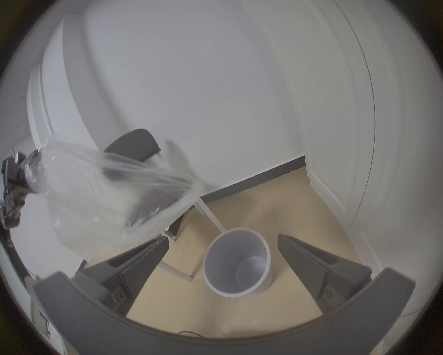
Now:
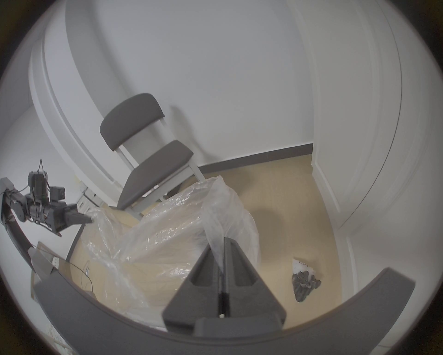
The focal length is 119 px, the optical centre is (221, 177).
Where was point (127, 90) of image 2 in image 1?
[124, 127]
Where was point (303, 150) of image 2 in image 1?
[296, 164]
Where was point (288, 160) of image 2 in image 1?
[284, 177]
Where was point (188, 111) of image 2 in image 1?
[183, 144]
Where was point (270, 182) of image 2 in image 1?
[272, 201]
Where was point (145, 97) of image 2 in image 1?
[140, 132]
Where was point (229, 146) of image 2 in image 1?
[226, 172]
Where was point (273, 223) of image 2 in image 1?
hidden
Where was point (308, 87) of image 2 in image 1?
[289, 104]
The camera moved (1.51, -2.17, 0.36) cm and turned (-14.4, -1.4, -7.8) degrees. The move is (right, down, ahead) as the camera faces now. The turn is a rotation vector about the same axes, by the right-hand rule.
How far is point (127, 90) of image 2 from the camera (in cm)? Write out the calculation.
Match in image 1: (124, 127)
Lens distortion: too large to triangulate
Estimated depth ≈ 60.5 cm
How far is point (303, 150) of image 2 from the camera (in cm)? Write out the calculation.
Match in image 1: (296, 164)
Lens distortion: too large to triangulate
Estimated depth ≈ 75.5 cm
